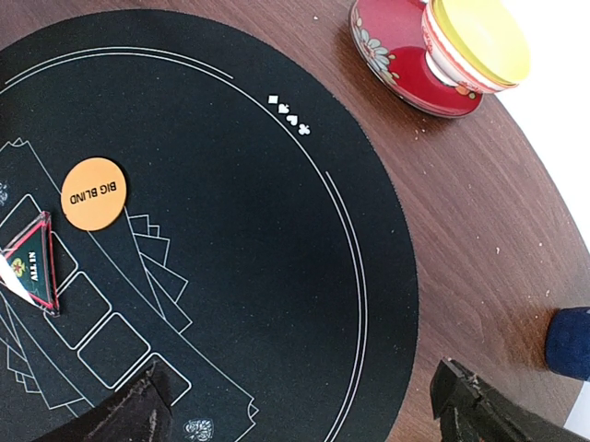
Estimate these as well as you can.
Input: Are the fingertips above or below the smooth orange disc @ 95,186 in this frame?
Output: below
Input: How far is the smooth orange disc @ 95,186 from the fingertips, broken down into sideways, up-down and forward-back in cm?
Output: 13.6 centimetres left, then 3.6 centimetres up, then 10.5 centimetres forward
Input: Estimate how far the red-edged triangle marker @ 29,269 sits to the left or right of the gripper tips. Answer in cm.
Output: 18.0 centimetres left
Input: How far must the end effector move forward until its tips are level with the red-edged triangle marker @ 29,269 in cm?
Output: 6.2 centimetres
